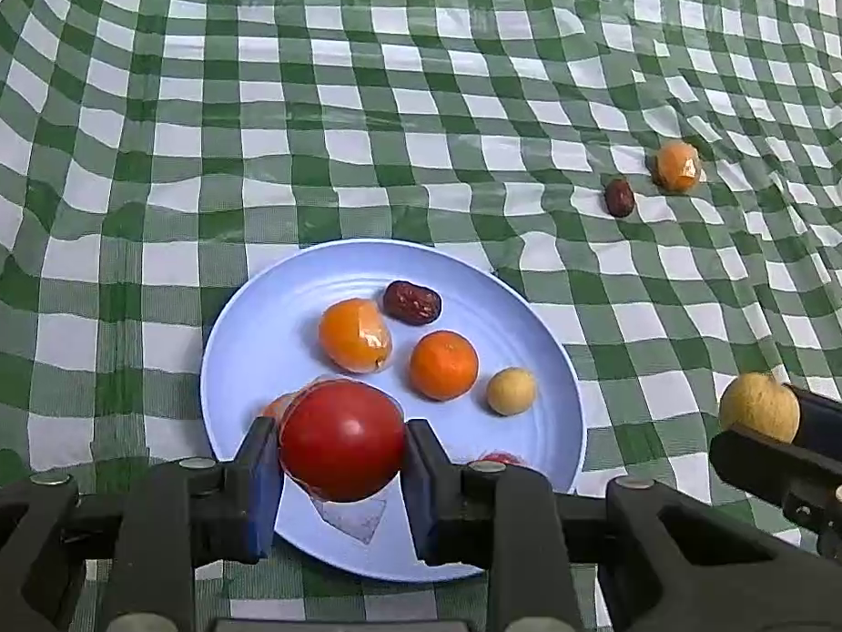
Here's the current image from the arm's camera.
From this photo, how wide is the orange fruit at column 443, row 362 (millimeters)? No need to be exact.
36 mm
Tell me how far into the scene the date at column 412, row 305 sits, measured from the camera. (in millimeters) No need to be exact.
380 mm
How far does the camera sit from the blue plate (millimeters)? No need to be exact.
349 mm
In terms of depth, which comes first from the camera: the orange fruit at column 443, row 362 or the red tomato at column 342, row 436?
The red tomato
